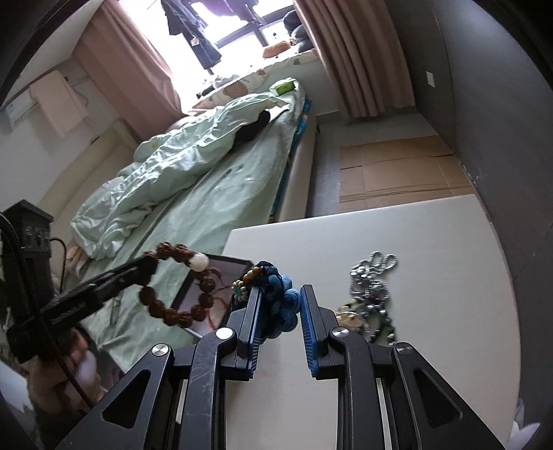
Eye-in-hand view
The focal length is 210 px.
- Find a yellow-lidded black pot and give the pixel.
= Not in view.
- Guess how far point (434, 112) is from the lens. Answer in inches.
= 33.8
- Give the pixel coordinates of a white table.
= (432, 242)
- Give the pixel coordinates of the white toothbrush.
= White toothbrush not visible.
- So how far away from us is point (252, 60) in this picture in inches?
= 66.1
